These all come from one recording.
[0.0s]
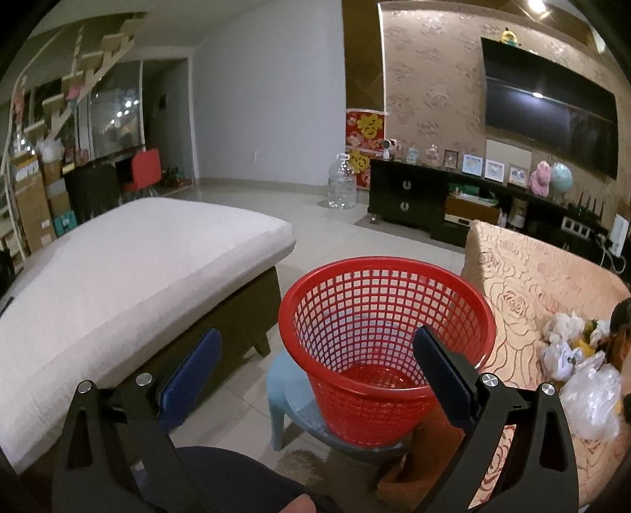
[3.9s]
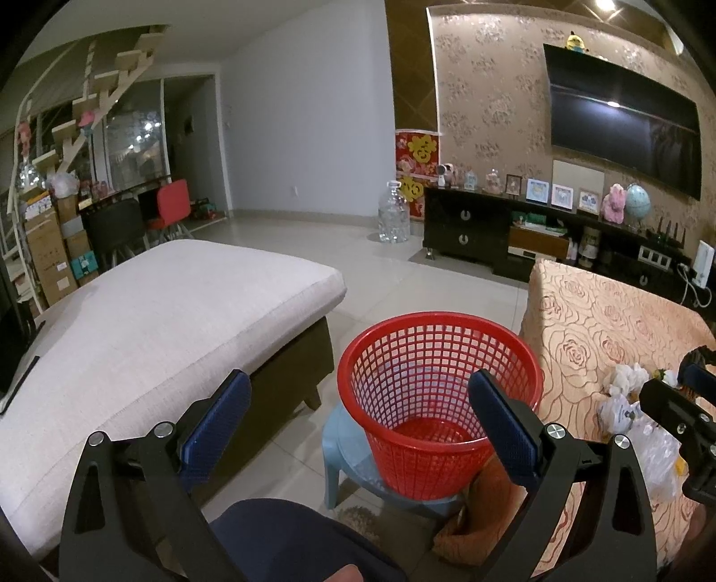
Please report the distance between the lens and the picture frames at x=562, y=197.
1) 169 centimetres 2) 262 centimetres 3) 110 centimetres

3

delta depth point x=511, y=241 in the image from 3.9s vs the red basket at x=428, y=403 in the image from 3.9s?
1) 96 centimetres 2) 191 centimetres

1

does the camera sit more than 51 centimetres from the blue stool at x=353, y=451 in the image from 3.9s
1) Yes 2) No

2

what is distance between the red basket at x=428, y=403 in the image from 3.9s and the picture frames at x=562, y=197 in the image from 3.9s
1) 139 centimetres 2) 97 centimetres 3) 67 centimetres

1

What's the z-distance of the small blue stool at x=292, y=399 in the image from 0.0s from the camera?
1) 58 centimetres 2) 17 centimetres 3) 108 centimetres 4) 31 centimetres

4

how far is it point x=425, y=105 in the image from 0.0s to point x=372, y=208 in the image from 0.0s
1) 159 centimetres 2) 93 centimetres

2

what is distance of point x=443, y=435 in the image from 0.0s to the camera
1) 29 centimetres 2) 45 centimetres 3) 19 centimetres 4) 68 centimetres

3

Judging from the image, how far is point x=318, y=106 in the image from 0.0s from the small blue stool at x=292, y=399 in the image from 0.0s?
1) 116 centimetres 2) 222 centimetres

2

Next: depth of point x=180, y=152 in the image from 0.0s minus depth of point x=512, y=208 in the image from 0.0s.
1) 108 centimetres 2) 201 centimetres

2

